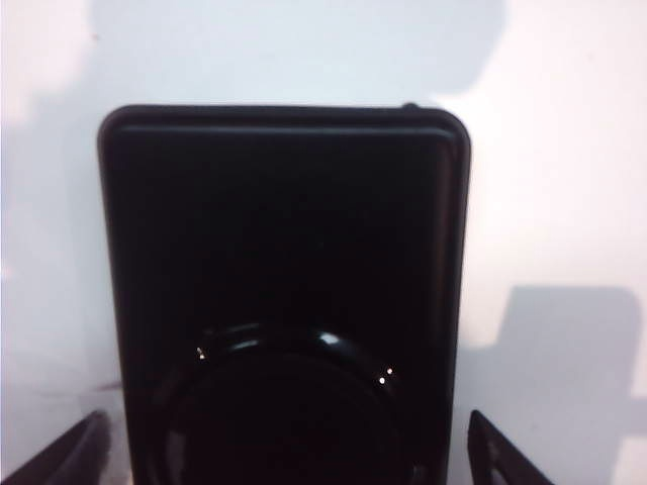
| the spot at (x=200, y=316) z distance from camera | 4 inches. |
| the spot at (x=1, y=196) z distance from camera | 4 inches. |
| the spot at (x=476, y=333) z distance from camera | 4 inches. |
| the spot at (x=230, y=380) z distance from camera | 4 inches. |
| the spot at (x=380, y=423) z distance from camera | 4 inches. |
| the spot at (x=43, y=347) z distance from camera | 4 inches. |
